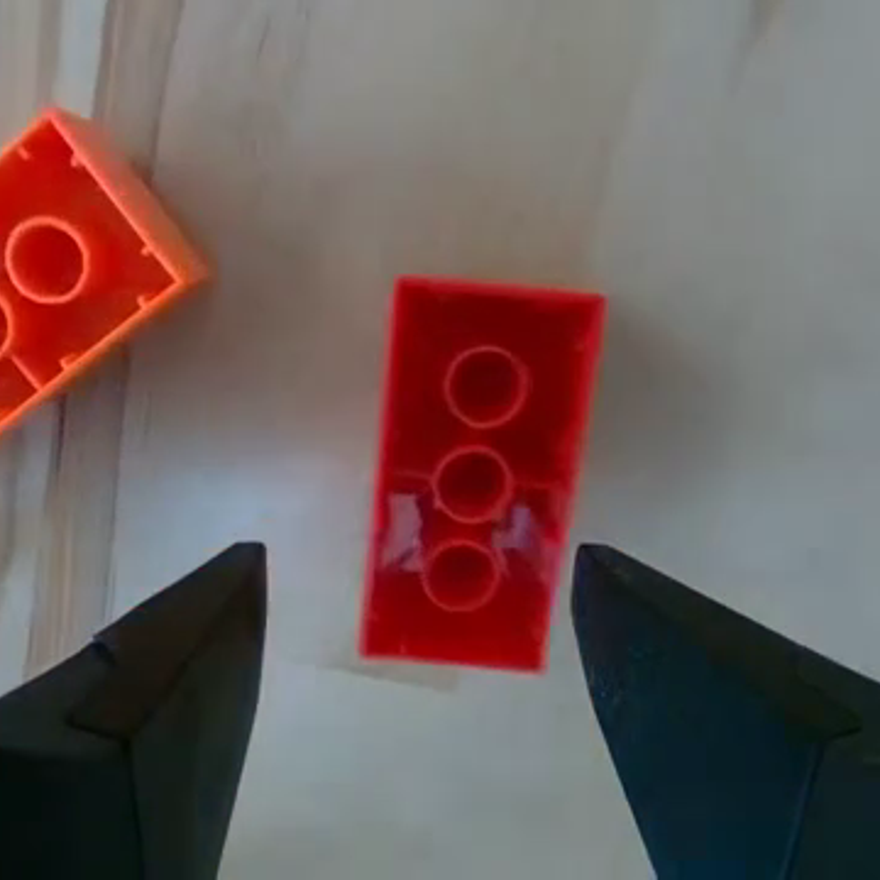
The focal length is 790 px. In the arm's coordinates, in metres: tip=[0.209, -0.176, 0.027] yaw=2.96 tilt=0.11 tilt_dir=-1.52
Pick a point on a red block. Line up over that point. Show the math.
Red block: at (475, 470)
Going straight down, the gripper lands at: (426, 536)
Gap right in the image ≈ 0.008 m
Gap up in the image ≈ 0.012 m
Image right, in the arm's axes = (cos(yaw), sin(yaw)) = (cos(2.96), sin(2.96)) = (-0.984, 0.181)
Image up, in the arm's axes = (-sin(yaw), cos(yaw)) = (-0.181, -0.984)
Move = gap right × image right + gap up × image up = 0.008 × (-0.984, 0.181) + 0.012 × (-0.181, -0.984) = (-0.010, -0.010) m
Goal = tip + move = (0.209, -0.176) + (-0.010, -0.010) = (0.199, -0.186) m
Distance to move = √((-0.010)² + (-0.010)²) = 0.014 m
Lined up already (within 0.02 m)? 0.014 < 0.02, so yes
